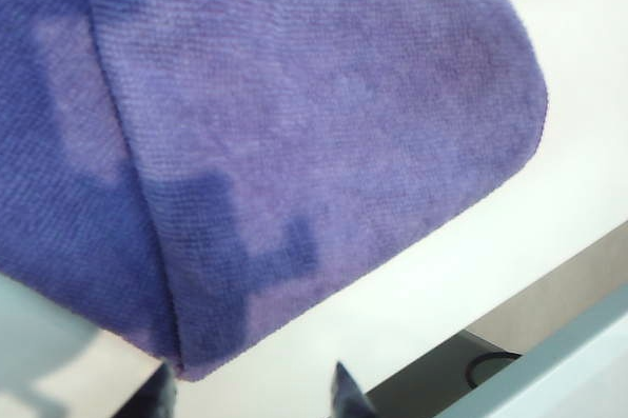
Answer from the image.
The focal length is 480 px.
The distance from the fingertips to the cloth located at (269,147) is eight centimetres.
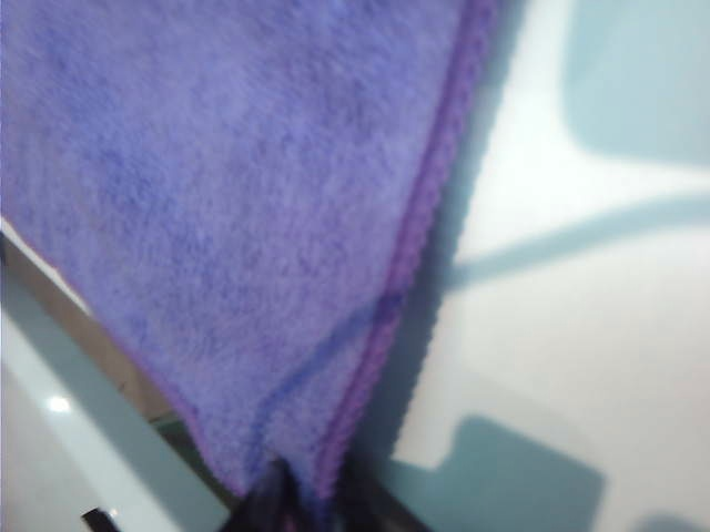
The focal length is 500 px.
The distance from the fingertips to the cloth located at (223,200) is six centimetres.
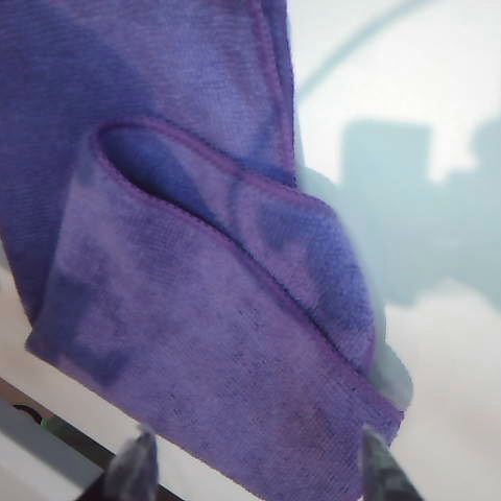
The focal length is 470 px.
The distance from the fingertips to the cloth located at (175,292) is eleven centimetres.
